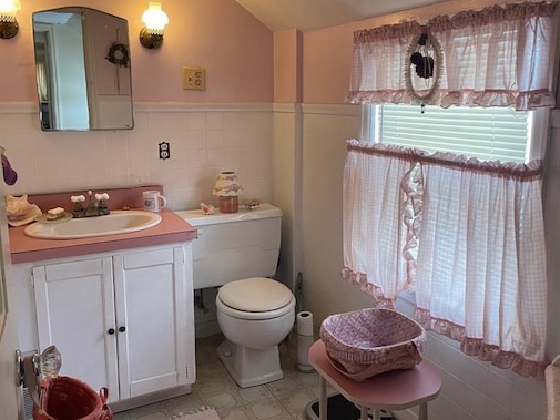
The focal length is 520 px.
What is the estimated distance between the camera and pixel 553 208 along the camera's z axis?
1611mm

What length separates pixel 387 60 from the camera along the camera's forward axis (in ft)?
6.93

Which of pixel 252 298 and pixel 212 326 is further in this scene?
pixel 212 326

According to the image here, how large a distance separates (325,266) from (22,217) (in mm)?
1541

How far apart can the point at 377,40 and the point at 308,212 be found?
1138mm

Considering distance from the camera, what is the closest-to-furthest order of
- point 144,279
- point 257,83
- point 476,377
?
point 476,377
point 144,279
point 257,83

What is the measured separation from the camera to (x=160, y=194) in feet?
9.52

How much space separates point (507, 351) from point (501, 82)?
88 cm

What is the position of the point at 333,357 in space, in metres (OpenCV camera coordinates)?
(0.18, 0.50, 1.77)

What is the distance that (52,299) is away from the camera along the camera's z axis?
2.27 metres

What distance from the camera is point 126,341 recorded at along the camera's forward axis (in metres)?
2.45

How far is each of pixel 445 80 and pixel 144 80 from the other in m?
1.65

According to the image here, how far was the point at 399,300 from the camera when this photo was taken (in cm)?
226

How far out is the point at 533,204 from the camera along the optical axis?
1593 millimetres

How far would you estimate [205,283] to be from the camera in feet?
9.56

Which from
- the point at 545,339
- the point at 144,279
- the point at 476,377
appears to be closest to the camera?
the point at 545,339

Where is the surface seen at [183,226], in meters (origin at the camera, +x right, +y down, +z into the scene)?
(-0.46, 0.08, 2.53)

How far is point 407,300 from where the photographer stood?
2217 mm

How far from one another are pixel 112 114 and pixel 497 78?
1.92 meters

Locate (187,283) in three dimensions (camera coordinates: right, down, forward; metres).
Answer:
(-0.44, 0.35, 2.56)

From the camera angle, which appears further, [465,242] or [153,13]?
[153,13]

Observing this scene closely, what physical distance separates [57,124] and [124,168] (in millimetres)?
404
